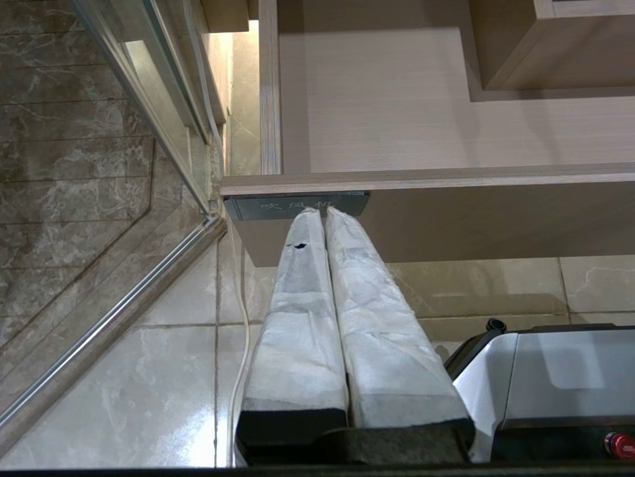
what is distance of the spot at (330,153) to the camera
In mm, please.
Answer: The spot at (330,153) sits about 464 mm away.
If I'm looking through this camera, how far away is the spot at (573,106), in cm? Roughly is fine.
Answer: About 49 cm from the camera.
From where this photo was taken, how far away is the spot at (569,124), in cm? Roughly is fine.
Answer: Roughly 49 cm.
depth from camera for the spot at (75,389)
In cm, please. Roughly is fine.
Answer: 58 cm, roughly.
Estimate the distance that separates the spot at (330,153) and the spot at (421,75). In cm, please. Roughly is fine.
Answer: roughly 14 cm
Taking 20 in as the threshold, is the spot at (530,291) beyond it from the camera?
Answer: yes
